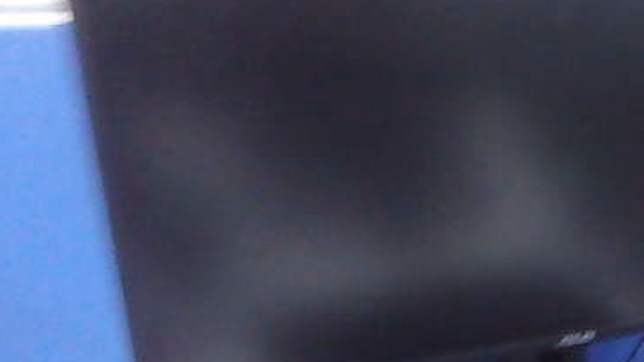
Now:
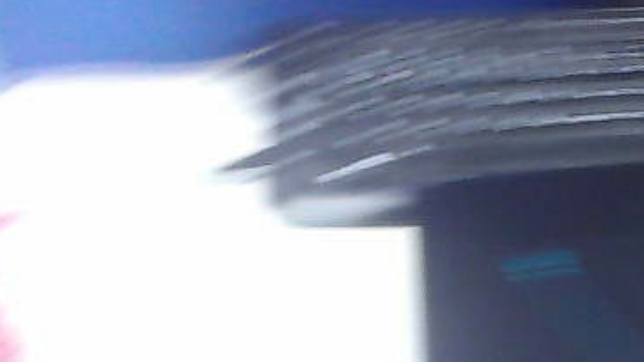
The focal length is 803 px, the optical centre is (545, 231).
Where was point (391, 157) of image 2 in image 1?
out of view
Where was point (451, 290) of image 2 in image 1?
out of view
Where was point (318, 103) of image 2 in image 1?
out of view
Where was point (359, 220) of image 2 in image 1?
out of view
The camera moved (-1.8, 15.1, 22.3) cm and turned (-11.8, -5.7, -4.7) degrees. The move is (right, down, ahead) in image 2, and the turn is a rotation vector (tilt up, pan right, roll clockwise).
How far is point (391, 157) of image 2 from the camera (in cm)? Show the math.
In image 1: out of view, so can't triangulate
Estimated depth ≈ 35.6 cm
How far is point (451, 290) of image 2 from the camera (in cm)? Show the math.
In image 1: out of view, so can't triangulate
Estimated depth ≈ 26.2 cm
